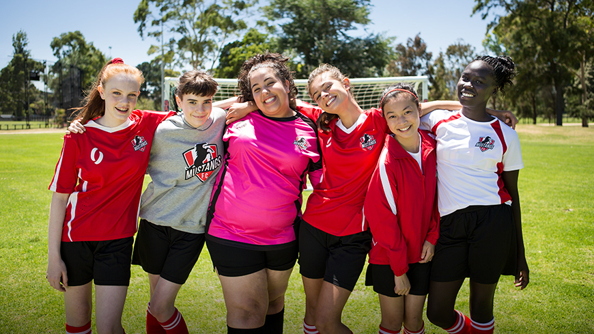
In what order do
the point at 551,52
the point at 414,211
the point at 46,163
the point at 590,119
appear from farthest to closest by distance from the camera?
1. the point at 590,119
2. the point at 551,52
3. the point at 46,163
4. the point at 414,211

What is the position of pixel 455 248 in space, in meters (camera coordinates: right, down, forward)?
(1.17, 0.60, 2.63)

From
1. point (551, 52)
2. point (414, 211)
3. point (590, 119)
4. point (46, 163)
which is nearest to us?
point (414, 211)

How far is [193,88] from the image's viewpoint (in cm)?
283

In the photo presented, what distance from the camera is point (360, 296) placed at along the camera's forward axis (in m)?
4.07

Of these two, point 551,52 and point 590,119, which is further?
point 590,119

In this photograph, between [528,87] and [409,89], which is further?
[528,87]

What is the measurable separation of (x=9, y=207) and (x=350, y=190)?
303 inches

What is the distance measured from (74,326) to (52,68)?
189ft

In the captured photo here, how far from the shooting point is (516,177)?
2678mm

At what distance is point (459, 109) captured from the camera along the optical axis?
2881 mm

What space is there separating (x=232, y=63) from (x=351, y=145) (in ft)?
90.8

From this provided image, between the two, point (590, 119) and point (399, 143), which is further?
point (590, 119)

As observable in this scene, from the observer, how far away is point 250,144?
2668mm

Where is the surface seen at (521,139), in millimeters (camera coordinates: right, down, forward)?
(15409, -1876, 24516)

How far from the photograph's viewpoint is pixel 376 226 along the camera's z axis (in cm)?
247

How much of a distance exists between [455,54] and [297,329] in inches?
2392

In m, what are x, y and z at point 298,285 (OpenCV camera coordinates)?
(0.02, 1.47, 4.41)

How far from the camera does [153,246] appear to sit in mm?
2893

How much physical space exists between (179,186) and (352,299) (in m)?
2.34

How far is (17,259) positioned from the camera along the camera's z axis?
4852mm

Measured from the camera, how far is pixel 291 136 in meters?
2.78

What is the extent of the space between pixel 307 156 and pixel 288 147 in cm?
17
